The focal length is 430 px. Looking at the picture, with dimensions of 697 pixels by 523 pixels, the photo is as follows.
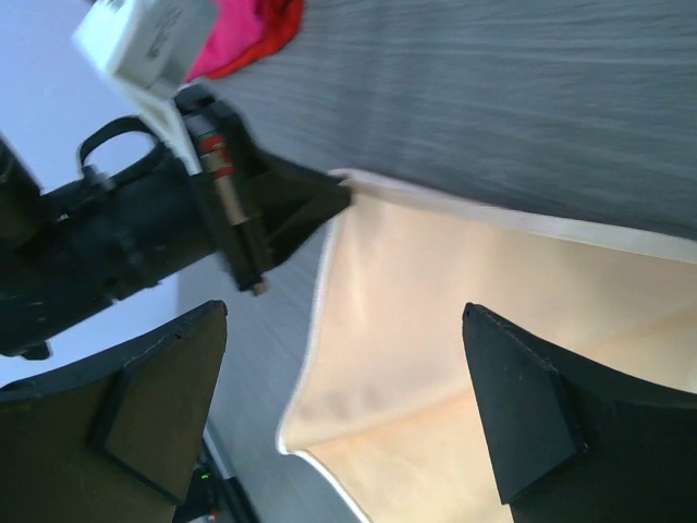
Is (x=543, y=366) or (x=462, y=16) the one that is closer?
(x=543, y=366)

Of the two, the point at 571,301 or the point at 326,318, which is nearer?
the point at 571,301

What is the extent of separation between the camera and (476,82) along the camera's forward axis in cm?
21.3

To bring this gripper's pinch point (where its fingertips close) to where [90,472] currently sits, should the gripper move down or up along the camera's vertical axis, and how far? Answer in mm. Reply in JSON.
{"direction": "down", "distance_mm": 19}

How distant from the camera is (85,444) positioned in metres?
0.07

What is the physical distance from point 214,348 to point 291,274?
9.70 inches

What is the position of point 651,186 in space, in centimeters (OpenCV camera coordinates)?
(11.1, -2.7, 15.5)

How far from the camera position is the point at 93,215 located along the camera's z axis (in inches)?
7.51

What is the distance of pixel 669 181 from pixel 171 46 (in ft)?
0.61

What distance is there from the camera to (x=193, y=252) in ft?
0.70

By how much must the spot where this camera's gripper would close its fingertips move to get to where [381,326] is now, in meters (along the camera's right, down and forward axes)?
(0.024, 0.026, 0.135)

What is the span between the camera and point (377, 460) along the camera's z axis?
29.7 cm

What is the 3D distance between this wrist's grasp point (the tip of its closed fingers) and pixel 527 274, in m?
0.10

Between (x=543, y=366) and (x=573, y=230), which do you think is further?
(x=573, y=230)

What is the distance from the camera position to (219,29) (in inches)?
16.11

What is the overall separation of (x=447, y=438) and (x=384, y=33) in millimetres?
247

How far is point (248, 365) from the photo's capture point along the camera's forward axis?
474 millimetres

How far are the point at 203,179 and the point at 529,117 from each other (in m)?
0.15

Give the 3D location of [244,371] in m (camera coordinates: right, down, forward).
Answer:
(-0.120, 0.125, 0.484)

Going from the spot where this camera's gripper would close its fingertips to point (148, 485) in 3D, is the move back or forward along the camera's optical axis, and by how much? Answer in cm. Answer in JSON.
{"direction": "back", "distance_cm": 5.6}

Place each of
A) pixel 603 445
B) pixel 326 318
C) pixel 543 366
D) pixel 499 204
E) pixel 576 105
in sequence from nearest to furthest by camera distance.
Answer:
1. pixel 603 445
2. pixel 543 366
3. pixel 576 105
4. pixel 499 204
5. pixel 326 318

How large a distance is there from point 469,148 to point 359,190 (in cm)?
9.0

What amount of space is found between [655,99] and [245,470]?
0.52m

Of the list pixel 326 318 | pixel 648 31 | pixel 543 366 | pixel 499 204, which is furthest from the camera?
pixel 326 318

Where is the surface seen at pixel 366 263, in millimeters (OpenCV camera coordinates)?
(11, 2, 294)

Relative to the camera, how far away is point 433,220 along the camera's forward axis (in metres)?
0.24

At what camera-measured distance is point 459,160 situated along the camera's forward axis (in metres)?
0.23
